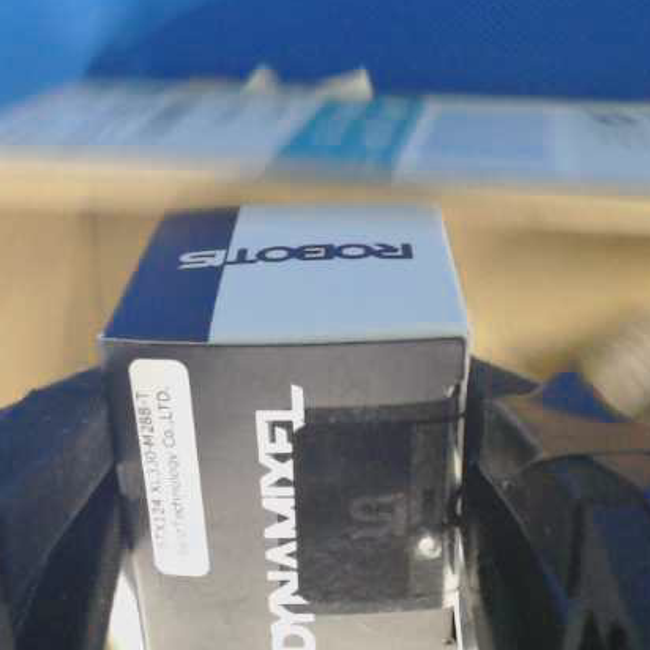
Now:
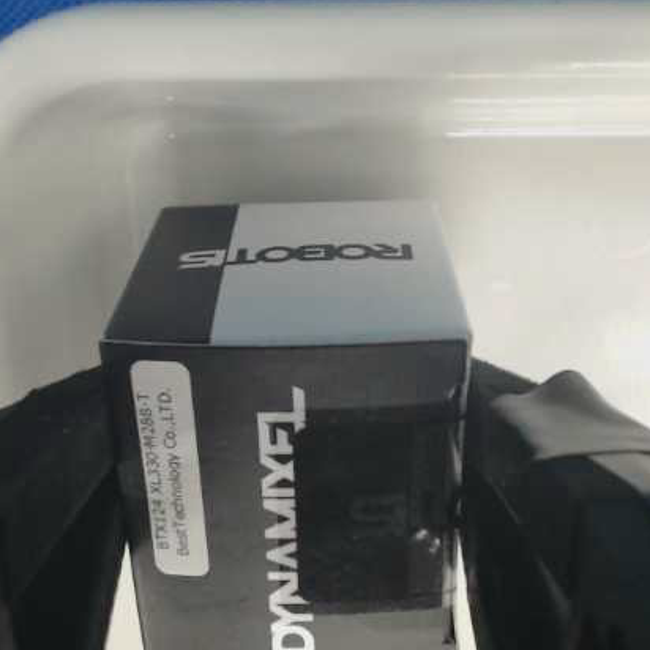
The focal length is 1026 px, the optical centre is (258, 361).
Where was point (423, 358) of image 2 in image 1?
moved
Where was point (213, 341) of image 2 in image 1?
moved
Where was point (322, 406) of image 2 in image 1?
moved
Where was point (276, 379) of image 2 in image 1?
moved
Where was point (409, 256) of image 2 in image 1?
moved
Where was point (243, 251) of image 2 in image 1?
moved
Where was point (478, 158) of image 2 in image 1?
out of view
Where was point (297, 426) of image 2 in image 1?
moved
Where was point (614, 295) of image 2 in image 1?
out of view
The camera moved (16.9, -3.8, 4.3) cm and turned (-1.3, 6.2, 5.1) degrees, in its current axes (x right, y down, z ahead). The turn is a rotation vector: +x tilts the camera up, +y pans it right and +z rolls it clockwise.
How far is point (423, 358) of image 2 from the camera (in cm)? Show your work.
Match in image 1: it moved, so can't triangulate
Depth ≈ 12.6 cm
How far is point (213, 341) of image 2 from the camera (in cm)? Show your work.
Match in image 1: it moved, so can't triangulate
Depth ≈ 12.8 cm
